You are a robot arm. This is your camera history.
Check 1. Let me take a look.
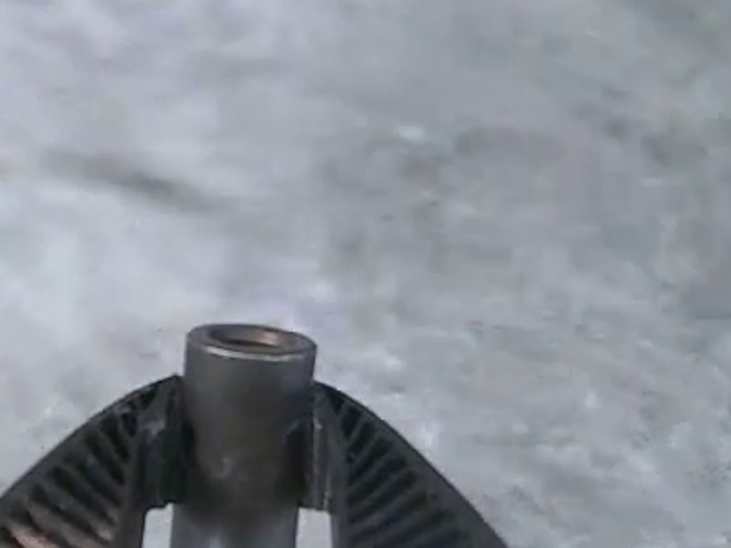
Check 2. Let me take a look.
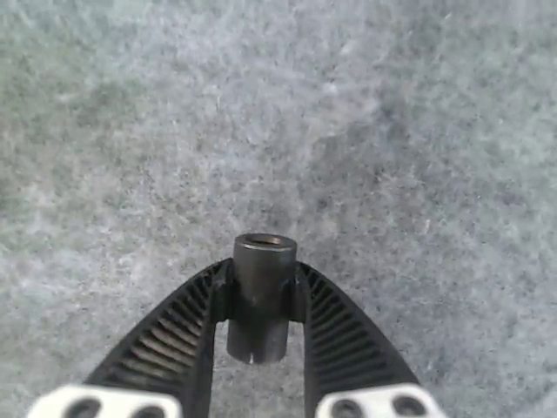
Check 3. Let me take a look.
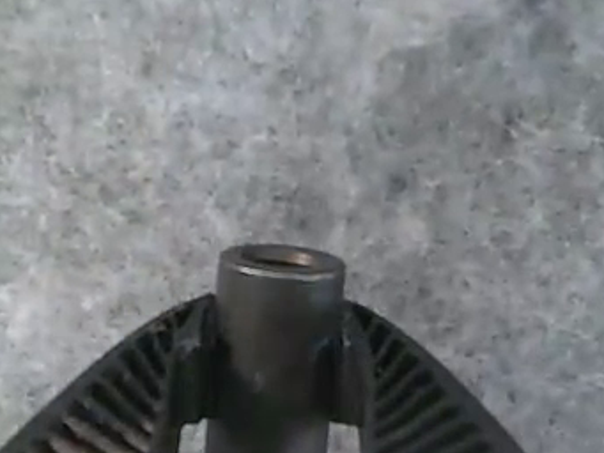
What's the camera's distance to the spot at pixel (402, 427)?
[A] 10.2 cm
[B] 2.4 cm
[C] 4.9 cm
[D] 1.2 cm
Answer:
[A] 10.2 cm
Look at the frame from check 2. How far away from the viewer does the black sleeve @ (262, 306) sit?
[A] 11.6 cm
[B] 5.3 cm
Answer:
[A] 11.6 cm
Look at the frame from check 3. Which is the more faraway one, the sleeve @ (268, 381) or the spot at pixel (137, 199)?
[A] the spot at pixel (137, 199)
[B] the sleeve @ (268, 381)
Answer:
[A] the spot at pixel (137, 199)
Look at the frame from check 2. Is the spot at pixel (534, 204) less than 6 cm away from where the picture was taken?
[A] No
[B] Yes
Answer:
[A] No
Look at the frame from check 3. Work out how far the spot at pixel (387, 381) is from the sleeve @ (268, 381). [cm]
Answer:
1.8 cm
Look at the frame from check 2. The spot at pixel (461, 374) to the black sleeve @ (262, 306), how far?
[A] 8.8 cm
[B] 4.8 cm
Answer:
[A] 8.8 cm
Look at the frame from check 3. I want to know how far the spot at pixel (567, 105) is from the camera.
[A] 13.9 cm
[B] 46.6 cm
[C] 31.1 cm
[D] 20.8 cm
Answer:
[A] 13.9 cm
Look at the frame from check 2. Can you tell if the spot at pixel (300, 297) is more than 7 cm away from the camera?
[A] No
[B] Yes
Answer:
[B] Yes
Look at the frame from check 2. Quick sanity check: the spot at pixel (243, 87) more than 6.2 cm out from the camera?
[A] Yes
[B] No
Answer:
[A] Yes
